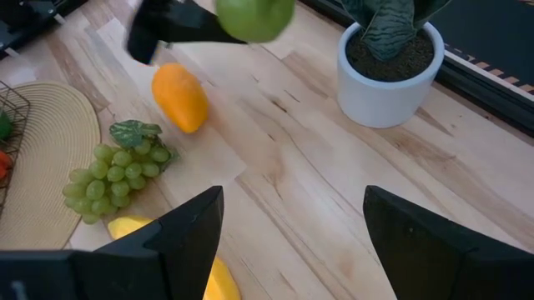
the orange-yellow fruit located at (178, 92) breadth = 56 mm
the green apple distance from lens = 195 mm
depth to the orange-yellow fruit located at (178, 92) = 316 mm
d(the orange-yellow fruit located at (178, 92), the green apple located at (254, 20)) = 156 mm
